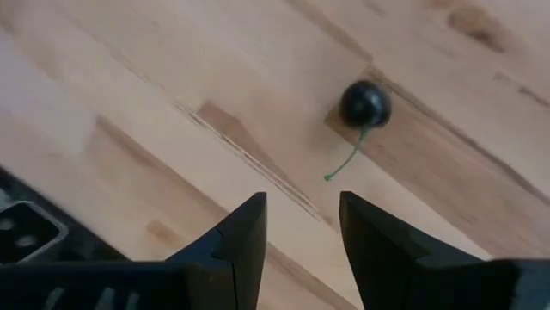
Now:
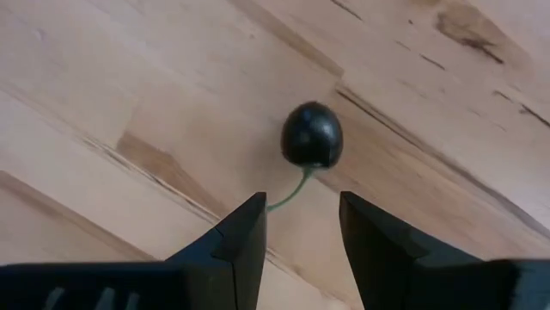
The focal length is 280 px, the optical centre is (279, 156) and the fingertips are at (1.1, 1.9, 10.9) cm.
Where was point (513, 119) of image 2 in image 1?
[513, 97]
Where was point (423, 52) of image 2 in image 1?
[436, 43]
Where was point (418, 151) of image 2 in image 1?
[433, 122]
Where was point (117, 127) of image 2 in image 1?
[200, 97]
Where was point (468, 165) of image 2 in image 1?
[475, 136]
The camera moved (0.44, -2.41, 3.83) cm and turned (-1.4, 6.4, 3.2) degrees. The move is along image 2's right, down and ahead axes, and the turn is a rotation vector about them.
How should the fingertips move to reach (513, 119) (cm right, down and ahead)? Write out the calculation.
Same point in image 1: (513, 97)
Lens distortion: small
Corrected for the turn = (513, 97) rotated by (1.4, -6.4, -3.2) degrees = (462, 84)
Parallax in x = 462 - 513 = -51 px
Pixels from centre = 462 - 279 = 183 px
Depth = (focal length * move right - pixels from centre * move ahead) / parallax = (280 * 0.44 - 183 * 3.83) / (-51) = (123.2 - 700.89) / (-51) = -577.69 / (-51) = 11.3 cm
Right of the camera ~ 9.6 cm
Down from the camera ~ -1.5 cm
From the fingertips = (right, down, depth) - fingertips = (9.6, -1.5, 11.3) - (1.1, 1.9, 10.9) = (8.5, -3.4, 0.4) cm
Is that point where the fingertips would close? no
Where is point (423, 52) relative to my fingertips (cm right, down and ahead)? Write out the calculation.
Same point in image 1: (436, 43)
Lens distortion: small
Corrected for the turn = (436, 43) rotated by (1.4, -6.4, -3.2) degrees = (392, 34)
Parallax in x = 392 - 423 = -31 px
Pixels from centre = 392 - 279 = 113 px
Depth = (focal length * move right - pixels from centre * move ahead) / parallax = (280 * 0.44 - 113 * 3.83) / (-31) = (123.2 - 432.79) / (-31) = -309.59 / (-31) = 10.0 cm
Right of the camera = (x - centre x) * depth / focal length = (423 - 279) * 10.0 / 280 = 5.1 cm
Down from the camera = (y - centre y) * depth / focal length = (52 - 156) * 10.0 / 280 = -3.7 cm
From the fingertips = (right, down, depth) - fingertips = (5.1, -3.7, 10.0) - (1.1, 1.9, 10.9) = (4.0, -5.6, -0.9) cm
Is that point where the fingertips would close? no
